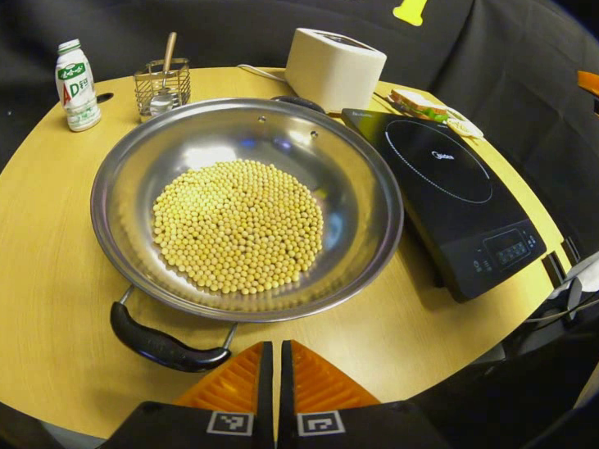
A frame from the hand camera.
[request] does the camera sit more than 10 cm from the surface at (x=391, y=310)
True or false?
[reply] True.
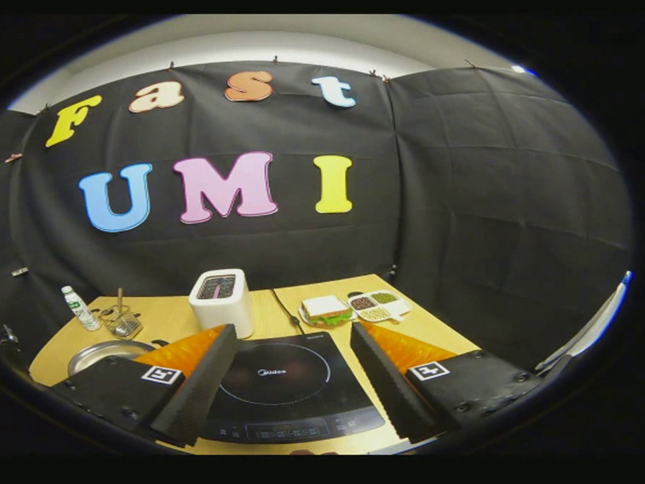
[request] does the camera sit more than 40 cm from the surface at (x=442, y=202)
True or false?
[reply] True.
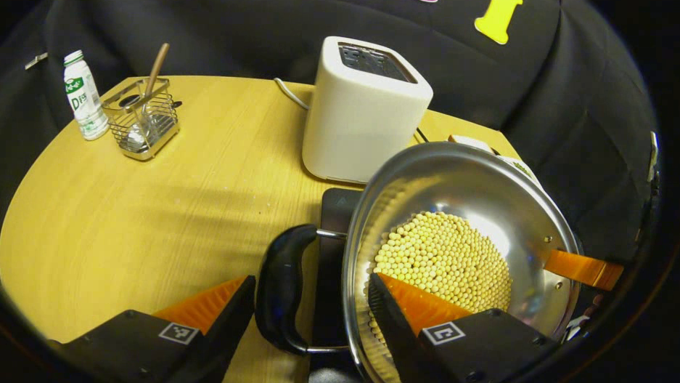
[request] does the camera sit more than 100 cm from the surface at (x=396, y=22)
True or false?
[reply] False.
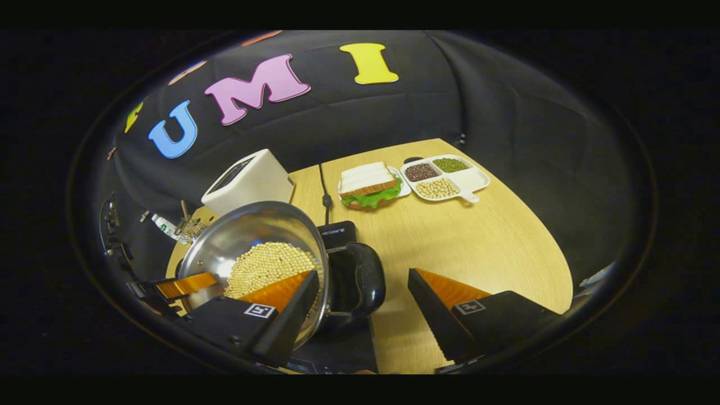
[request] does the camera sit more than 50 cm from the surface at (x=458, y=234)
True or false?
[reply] False.
